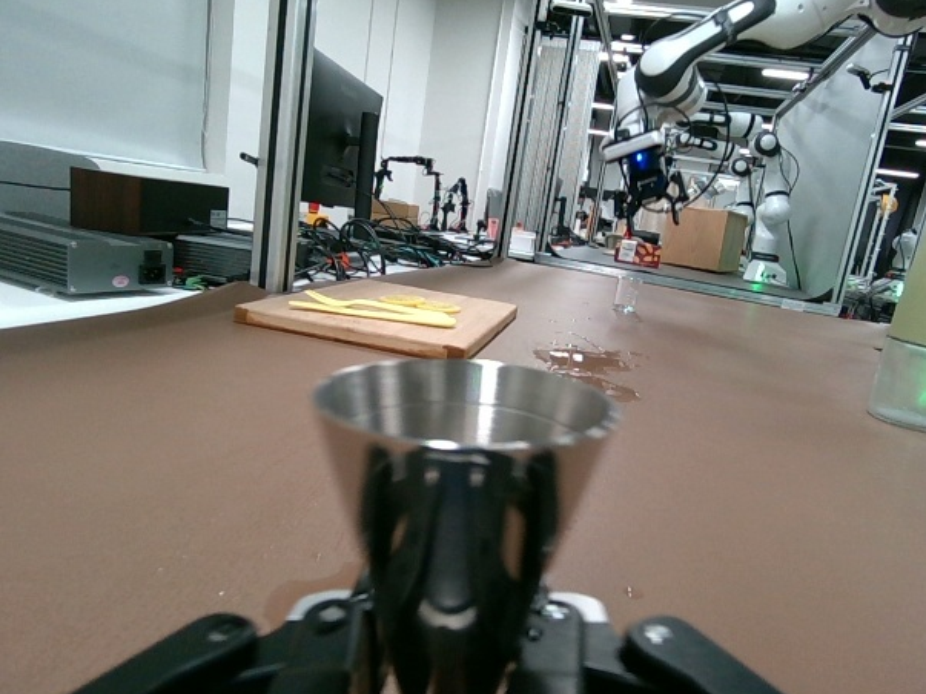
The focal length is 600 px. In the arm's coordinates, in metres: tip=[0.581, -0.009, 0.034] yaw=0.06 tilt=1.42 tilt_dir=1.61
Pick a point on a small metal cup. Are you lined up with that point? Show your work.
Small metal cup: at (461, 426)
Spot straight below the gripper: (459, 566)
Error right in the picture ≈ -0.005 m
Error up in the picture ≈ -0.013 m, ignoring height (the point only appears above the landing spot because of the viewpoint)
Picture right, in the arm's axes = (cos(yaw), sin(yaw)) = (cos(0.06), sin(0.06)) = (0.998, 0.060)
Picture up, in the arm's axes = (-sin(yaw), cos(yaw)) = (-0.060, 0.998)
Move = error right × picture right + error up × picture up = -0.005 × (0.998, 0.060) + (-0.013) × (-0.060, 0.998) = (-0.004, -0.013) m
Target = tip + move = (0.581, -0.009) + (-0.004, -0.013) = (0.577, -0.022) m
Length of the move = √((-0.004)² + (-0.013)²) = 0.014 m
Lined up (within 0.02 m)? 0.014 < 0.02, so yes
